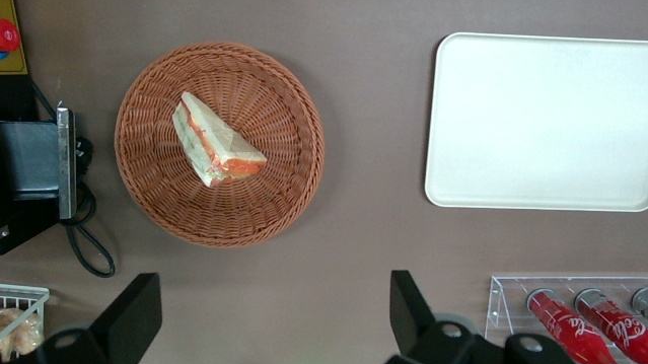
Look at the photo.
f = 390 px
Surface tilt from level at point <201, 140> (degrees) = 44
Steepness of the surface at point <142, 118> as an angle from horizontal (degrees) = 57
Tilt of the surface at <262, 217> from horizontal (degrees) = 52
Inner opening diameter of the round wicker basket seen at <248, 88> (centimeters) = 27.4
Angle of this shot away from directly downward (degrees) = 17
